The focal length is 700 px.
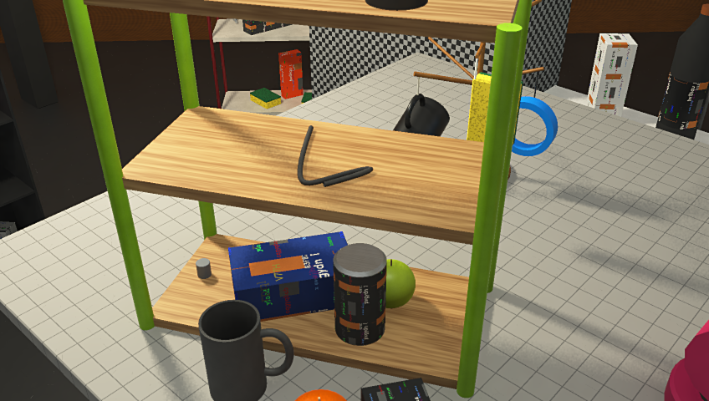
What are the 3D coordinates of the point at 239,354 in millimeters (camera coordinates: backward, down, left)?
(-794, 175, 130)

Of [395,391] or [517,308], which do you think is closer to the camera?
[395,391]

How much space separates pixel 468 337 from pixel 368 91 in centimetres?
89.5

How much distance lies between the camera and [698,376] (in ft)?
2.51

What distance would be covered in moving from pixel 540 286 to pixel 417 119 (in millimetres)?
364

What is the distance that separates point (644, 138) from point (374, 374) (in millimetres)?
830

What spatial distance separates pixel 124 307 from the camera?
3.253 ft

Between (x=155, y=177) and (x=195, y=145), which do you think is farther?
(x=195, y=145)

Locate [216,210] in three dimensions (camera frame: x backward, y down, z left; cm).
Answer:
(-119.4, 1.6, 23.5)

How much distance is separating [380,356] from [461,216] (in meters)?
0.24

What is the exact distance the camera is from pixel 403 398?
2.489 ft

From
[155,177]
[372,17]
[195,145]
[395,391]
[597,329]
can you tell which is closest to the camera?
[372,17]

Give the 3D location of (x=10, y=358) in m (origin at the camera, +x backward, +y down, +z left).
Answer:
(-2.114, 0.477, 1.036)

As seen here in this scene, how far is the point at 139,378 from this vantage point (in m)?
0.88

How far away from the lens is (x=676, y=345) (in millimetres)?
924

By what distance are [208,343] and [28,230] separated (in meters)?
0.52

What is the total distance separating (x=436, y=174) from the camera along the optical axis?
2.727 feet

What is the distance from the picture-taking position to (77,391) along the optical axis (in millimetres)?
2008

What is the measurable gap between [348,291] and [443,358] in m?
0.15

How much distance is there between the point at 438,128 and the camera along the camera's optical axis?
122.8 cm

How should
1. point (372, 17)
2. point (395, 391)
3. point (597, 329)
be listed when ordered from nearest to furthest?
point (372, 17) < point (395, 391) < point (597, 329)

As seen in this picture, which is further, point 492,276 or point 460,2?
point 492,276

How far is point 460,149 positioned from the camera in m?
0.88
